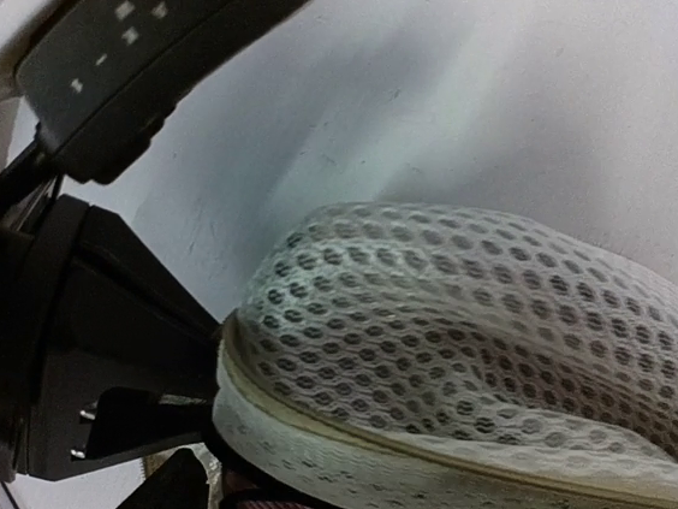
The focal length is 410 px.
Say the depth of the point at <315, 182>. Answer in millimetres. Approx. 147 millimetres.
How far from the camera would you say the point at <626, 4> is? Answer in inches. Approx. 4.5 inches.
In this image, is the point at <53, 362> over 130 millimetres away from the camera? No.
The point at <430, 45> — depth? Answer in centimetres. Approx. 14.1 centimetres.
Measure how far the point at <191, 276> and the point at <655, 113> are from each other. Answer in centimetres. Approx. 18.6 centimetres.
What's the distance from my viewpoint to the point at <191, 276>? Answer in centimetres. Approx. 16.0 centimetres.
